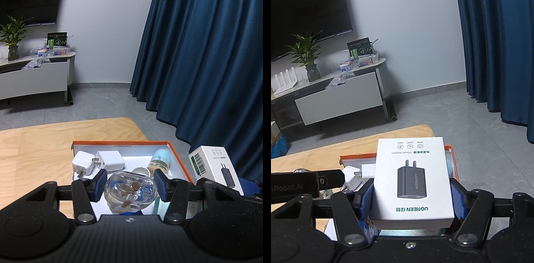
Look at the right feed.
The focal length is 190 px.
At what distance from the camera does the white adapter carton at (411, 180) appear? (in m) Its depth is about 0.131m.
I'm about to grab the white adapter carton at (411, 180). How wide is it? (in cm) Around 5.2cm, I'd say.
